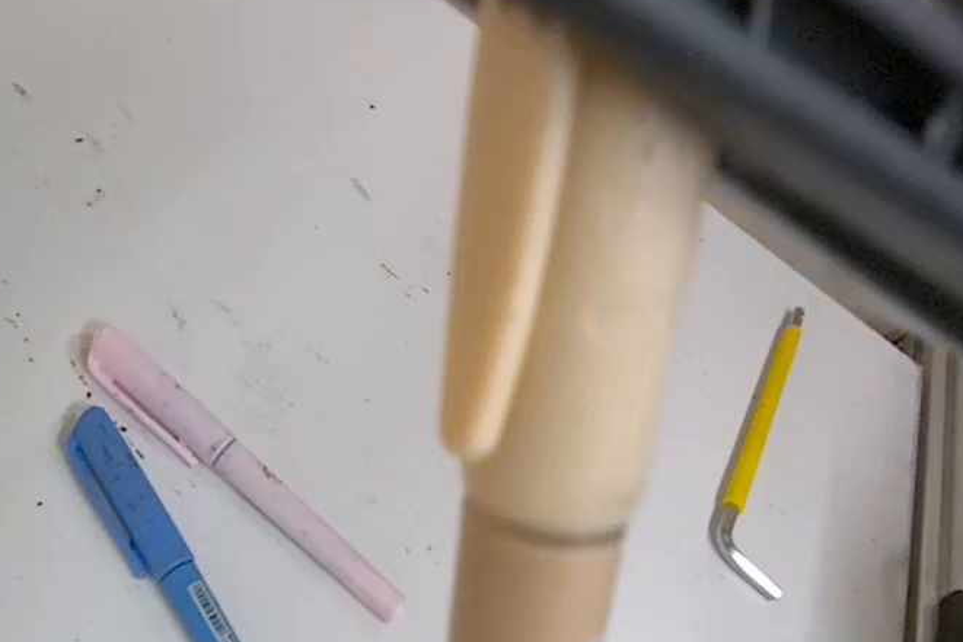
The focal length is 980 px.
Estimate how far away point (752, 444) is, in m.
0.463
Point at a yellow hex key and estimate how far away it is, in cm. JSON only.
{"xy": [755, 444], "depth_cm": 46.4}
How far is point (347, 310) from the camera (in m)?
0.400
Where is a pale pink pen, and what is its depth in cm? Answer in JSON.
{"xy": [242, 473], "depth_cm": 33.0}
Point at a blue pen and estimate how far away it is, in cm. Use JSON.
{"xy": [194, 604], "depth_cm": 29.7}
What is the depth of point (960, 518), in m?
0.518
